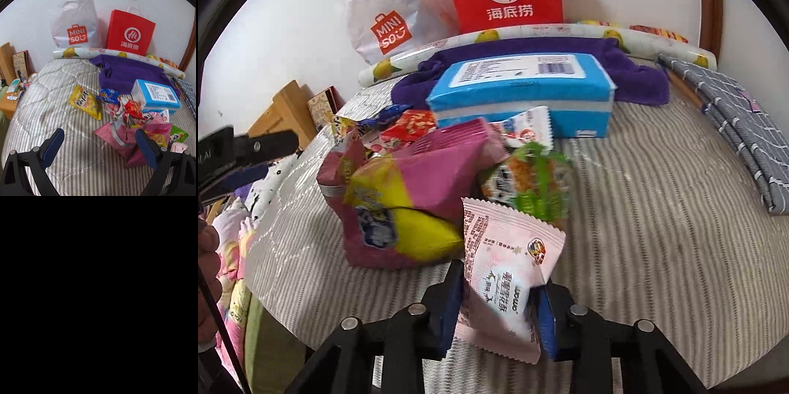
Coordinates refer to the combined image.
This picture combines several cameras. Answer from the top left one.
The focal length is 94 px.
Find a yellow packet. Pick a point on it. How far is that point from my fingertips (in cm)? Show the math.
Where the fingertips would meet: pixel (99, 128), depth: about 13.1 cm
Yellow packet: pixel (85, 103), depth: about 20.4 cm
Forward = object depth - fingertip depth = 20.4 - 13.1 = 7.3 cm
Right of the fingertips: about -3.1 cm
Down from the fingertips: about -3.6 cm
Total distance = sqrt(forward^2 + right^2 + down^2) = sqrt(7.3^2 + (-3.1)^2 + (-3.6)^2) = 8.7 cm
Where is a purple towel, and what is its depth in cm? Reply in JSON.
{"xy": [126, 74], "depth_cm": 36.5}
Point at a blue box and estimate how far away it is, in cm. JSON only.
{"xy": [156, 95], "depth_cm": 21.8}
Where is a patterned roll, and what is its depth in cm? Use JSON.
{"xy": [86, 53], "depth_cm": 38.0}
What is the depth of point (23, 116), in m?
0.19
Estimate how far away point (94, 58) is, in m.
0.39
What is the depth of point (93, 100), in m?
0.20
